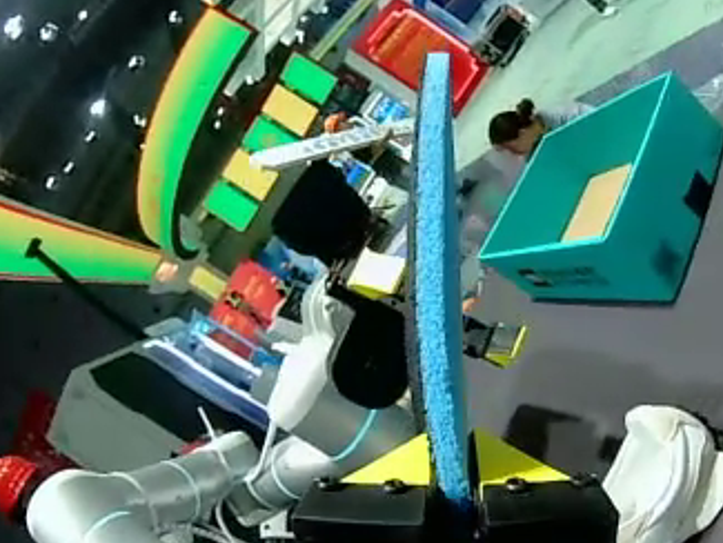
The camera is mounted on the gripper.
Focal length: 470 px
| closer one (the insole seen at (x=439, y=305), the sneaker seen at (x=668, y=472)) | The insole |
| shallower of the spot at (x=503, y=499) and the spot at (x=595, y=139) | The spot at (x=503, y=499) |
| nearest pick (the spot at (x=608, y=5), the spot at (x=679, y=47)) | The spot at (x=679, y=47) |
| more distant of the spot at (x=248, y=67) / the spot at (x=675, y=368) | The spot at (x=248, y=67) |
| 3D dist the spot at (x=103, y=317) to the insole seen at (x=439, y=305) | 8035 mm |
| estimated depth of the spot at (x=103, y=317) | 6865 mm |
